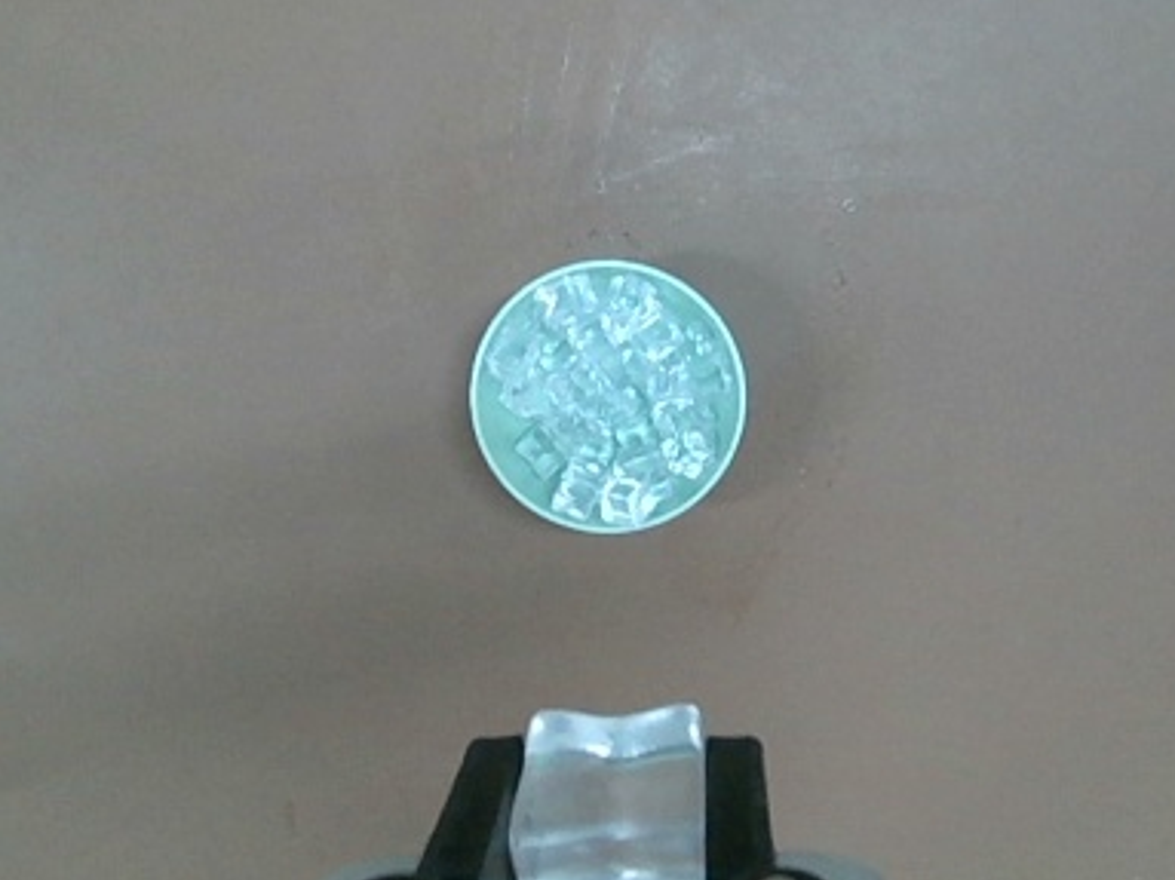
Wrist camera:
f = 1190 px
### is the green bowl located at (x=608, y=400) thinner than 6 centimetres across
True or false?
false

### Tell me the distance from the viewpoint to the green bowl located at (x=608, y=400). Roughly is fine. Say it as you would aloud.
fifty-nine centimetres

